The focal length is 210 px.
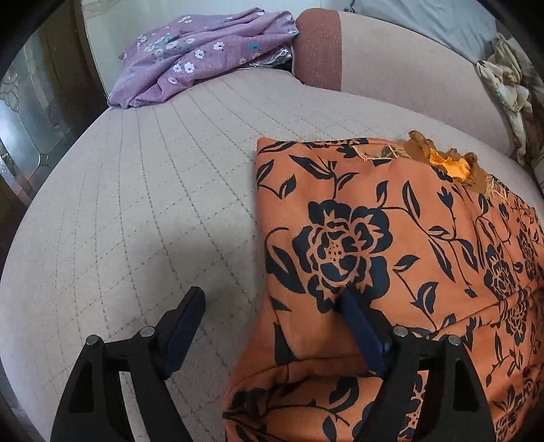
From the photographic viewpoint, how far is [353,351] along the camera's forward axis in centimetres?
9.1

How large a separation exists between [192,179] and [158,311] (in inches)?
4.79

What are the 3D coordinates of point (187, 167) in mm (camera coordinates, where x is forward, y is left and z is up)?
(193, 85, 64)

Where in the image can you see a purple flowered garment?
(201, 54)

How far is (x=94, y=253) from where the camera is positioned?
0.459ft

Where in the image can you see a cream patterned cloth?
(510, 88)

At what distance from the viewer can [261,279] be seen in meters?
0.13

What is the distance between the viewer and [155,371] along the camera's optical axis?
0.05 m

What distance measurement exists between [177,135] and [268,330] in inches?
9.78

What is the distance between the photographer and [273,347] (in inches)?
3.82

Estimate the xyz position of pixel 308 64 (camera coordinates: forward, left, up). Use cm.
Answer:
(33.3, -7.8, 34.9)

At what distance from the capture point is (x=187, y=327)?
0.09m

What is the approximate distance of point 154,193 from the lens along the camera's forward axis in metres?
0.17

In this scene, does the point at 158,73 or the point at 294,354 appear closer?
the point at 294,354

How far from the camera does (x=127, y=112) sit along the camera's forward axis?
31.8 centimetres

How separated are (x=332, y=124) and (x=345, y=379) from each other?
267mm

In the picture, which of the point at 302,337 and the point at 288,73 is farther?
the point at 288,73

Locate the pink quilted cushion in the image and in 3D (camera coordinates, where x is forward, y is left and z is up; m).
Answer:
(153, 204), at (0.167, 0.107, 0.023)

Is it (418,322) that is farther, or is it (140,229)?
(140,229)

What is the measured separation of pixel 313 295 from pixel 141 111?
43.6 cm
